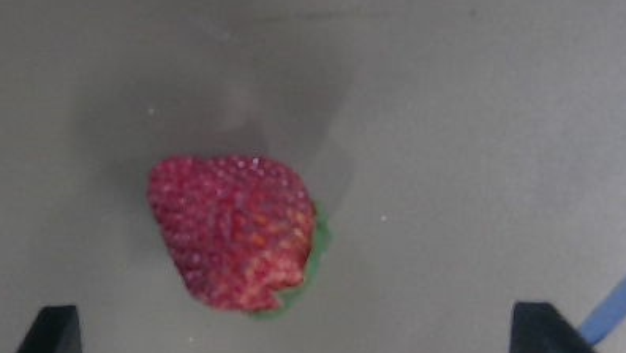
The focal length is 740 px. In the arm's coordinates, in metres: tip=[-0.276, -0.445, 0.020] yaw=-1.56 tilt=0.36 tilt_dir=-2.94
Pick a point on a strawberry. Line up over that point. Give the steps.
Strawberry: at (236, 217)
Spot straight below the gripper: (292, 318)
Offset right in the image: about -0.011 m
Offset up in the image: about 0.024 m
Image right, in the arm's axes = (cos(yaw), sin(yaw)) = (cos(-1.56), sin(-1.56)) = (0.011, -1.000)
Image up, in the arm's axes = (-sin(yaw), cos(yaw)) = (1.000, 0.011)
Move = offset right * image right + offset up * image up = -0.011 * (0.011, -1.000) + 0.024 * (1.000, 0.011) = (0.024, 0.011) m
Goal = tip + move = (-0.276, -0.445) + (0.024, 0.011) = (-0.252, -0.434) m
Length of the move = sqrt(0.024^2 + 0.011^2) = 0.026 m
Lined up before moving (within 0.02 m)? 0.026 >= 0.02, so no
